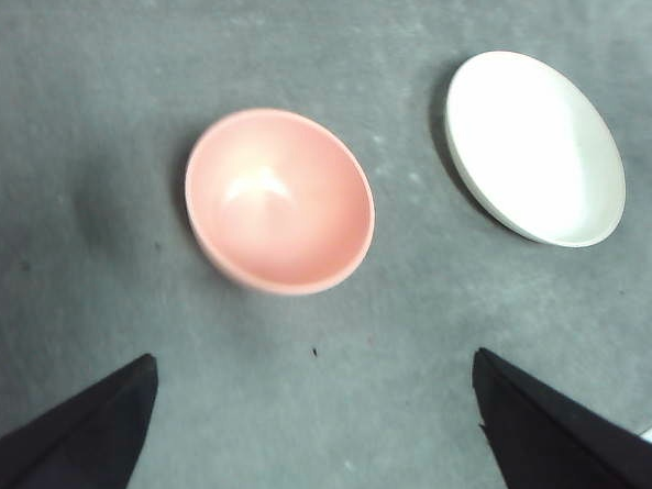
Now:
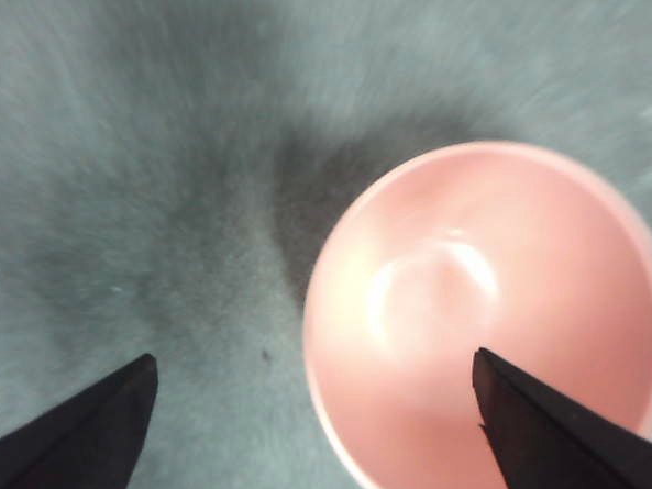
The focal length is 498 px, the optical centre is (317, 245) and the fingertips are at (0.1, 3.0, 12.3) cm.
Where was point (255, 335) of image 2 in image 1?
[150, 234]
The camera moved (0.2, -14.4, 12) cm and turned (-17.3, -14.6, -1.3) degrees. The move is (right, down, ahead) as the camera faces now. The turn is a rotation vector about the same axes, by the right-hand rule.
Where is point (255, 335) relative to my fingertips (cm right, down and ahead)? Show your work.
In image 1: (150, 234)
Lens distortion: small
Without the rotation = (150, 234) rotated by (17.3, 14.6, 1.3) degrees = (280, 79)
Disparity in y = 79 - 335 = -256 px
Pixels from centre = 79 - 245 = -166 px
Depth = (focal length * move down - pixels from centre * move ahead) / disparity = (498 * (-14.4) - (-166) * 12) / (-256) = (-7171.2 - (-1992)) / (-256) = -5179.2 / (-256) = 20.2 cm
Right of the camera = (x - centre x) * depth / focal length = (255 - 317) * 20.2 / 498 = -2.5 cm
Down from the camera = (y - centre y) * depth / focal length = (335 - 245) * 20.2 / 498 = 3.7 cm
From the fingertips = (right, down, depth) - fingertips = (-2.5, 3.7, 20.2) - (0.1, 3.0, 12.3) = (-2.6, 0.7, 7.9) cm
Would the fingertips close on that exact spot? no
